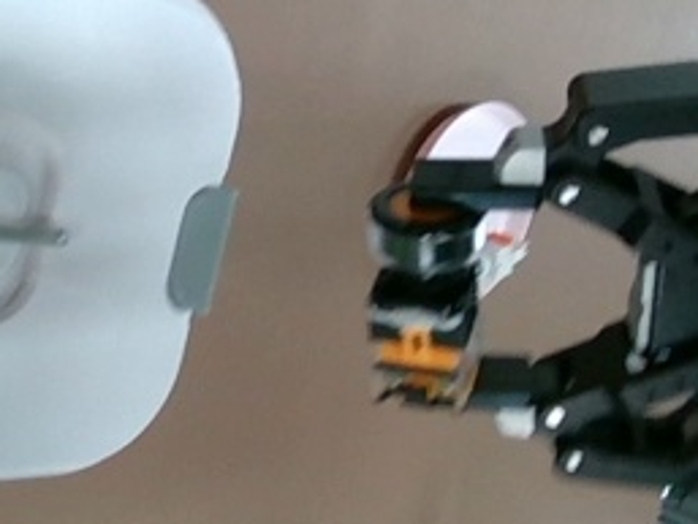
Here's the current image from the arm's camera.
Give me the range from the camera to point 31,107.
0.433 m
Estimate depth: the switch seen at 427,300.
0.337 m
How big is the depth gap between point 177,294 and point 658,245?
0.198 m
